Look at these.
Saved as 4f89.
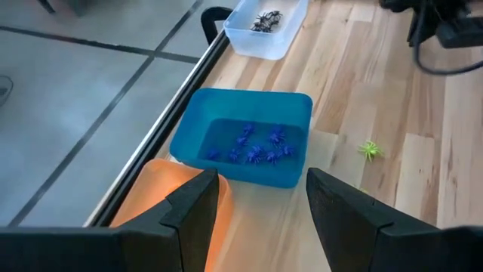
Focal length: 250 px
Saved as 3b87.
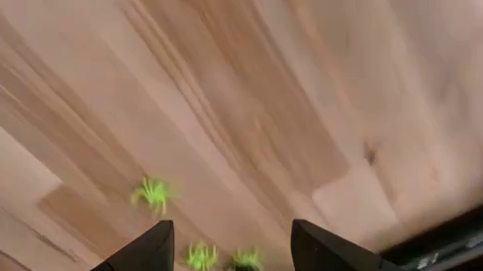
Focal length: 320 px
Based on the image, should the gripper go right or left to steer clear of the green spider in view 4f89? Left.
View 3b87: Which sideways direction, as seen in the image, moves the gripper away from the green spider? Right.
